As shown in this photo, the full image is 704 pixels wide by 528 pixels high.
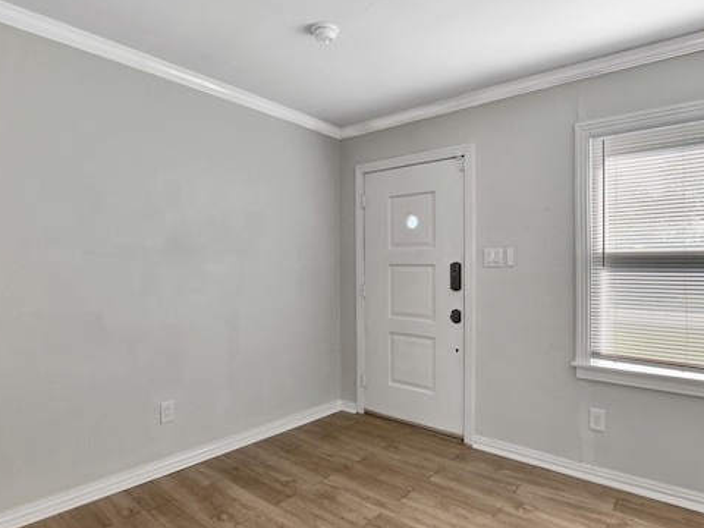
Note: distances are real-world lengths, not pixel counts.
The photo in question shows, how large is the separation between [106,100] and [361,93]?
1.59 metres

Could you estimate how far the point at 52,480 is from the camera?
2.22 m

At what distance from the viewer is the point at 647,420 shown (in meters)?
2.32

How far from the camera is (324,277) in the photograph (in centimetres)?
375

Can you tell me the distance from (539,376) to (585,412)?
33 cm

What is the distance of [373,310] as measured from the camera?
3.65 metres

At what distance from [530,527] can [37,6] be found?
3473 mm

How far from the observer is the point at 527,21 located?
7.11 ft

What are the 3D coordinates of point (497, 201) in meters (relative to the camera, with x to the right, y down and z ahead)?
(1.01, -0.43, 2.94)

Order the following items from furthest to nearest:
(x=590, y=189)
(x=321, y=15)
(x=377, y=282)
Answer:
(x=377, y=282) → (x=590, y=189) → (x=321, y=15)

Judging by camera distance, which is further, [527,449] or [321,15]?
[527,449]

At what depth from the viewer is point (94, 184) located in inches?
95.3

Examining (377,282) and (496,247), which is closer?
(496,247)

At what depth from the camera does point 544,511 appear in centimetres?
218

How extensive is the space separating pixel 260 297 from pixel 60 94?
1.67 m

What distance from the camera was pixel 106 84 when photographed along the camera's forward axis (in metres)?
2.48

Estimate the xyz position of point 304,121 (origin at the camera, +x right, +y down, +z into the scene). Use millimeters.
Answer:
(-382, -1158, 3551)

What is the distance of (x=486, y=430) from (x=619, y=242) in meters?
1.52

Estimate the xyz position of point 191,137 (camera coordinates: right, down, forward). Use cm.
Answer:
(-104, -82, 285)

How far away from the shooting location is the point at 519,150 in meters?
2.85

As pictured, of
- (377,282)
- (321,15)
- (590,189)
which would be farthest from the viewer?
(377,282)

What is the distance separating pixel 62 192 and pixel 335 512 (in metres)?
2.20
